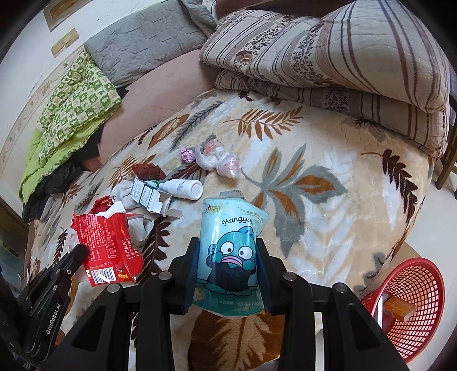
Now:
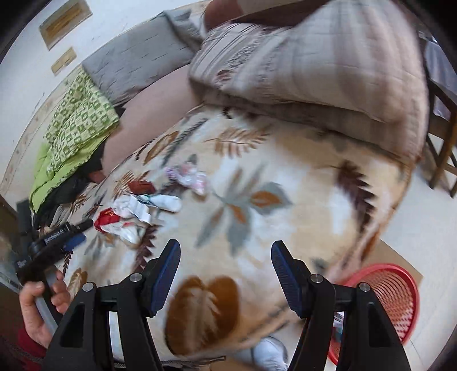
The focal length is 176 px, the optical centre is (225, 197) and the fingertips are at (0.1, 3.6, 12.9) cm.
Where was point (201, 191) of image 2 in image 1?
[234, 173]
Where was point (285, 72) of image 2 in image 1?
[332, 49]
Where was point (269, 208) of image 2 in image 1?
[322, 195]
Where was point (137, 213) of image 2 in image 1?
[143, 202]
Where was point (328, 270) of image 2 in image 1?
[383, 264]
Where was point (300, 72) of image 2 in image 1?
[350, 50]
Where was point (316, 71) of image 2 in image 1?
[369, 51]
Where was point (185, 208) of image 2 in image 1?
[210, 196]
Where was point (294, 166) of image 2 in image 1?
[338, 150]
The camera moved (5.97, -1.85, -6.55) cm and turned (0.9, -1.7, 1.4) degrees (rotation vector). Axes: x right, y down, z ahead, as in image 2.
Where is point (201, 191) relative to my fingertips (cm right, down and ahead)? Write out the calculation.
In image 1: (234, 173)
Lens distortion: small
Without the rotation = (234, 173) rotated by (-0.9, 1.7, -1.4) degrees = (239, 175)
Disparity in x = 239 - 201 = 38 px
Pixels from centre = 239 - 225 = 14 px
Depth = (focal length · move right - pixels from centre · move ahead) / disparity = (176 · 5.97 - 14 · (-6.55)) / 38 = (1050.72 - (-91.7)) / 38 = 1142.42 / 38 = 30.1 cm
Right of the camera = (x - centre x) · depth / focal length = (201 - 225) · 30.1 / 176 = -4.1 cm
Down from the camera = (y - centre y) · depth / focal length = (191 - 197) · 30.1 / 176 = -1.0 cm
From the fingertips = (right, down, depth) - fingertips = (-4.1, -1.0, 30.1) - (0.1, 3.6, 12.9) = (-4.2, -4.6, 17.2) cm
Between the fingers? no
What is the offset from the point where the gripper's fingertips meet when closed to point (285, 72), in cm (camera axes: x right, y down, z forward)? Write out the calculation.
In image 1: (332, 49)
Lens distortion: too large to triangulate
Depth ≈ 19.9 cm
Right of the camera ≈ 8.8 cm
Down from the camera ≈ -18.4 cm
From the fingertips = (right, down, depth) - fingertips = (8.8, -18.4, 19.9) - (0.1, 3.6, 12.9) = (8.7, -22.0, 7.0) cm
Between the fingers? no
